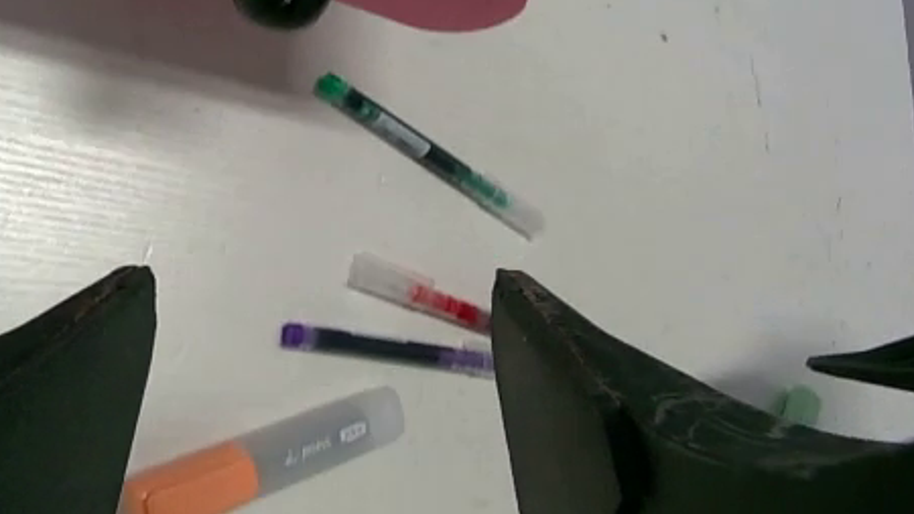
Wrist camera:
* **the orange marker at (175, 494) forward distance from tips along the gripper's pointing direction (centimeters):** 1.1
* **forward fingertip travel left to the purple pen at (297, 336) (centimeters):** 7.5
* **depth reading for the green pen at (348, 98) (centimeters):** 34.5
